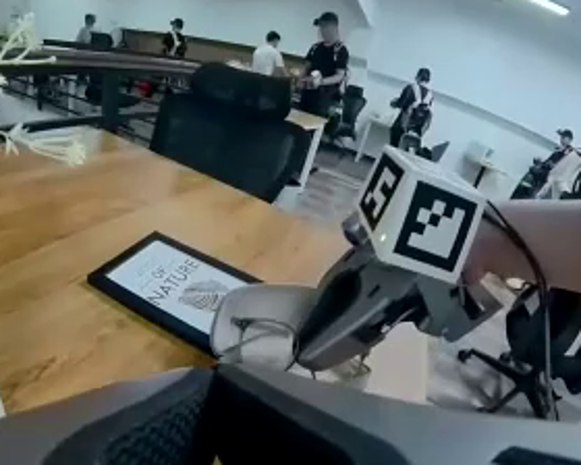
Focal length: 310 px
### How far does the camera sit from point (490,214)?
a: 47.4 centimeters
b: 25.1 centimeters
b

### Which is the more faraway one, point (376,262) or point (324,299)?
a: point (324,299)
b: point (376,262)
a

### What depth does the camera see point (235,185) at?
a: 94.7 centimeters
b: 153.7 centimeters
a

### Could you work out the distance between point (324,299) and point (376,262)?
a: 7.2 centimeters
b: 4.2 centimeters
a

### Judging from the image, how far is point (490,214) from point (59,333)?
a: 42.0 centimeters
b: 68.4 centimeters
a

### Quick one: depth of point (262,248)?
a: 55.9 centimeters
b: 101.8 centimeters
a

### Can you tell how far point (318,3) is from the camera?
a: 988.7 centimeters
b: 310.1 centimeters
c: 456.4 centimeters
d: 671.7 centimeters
c

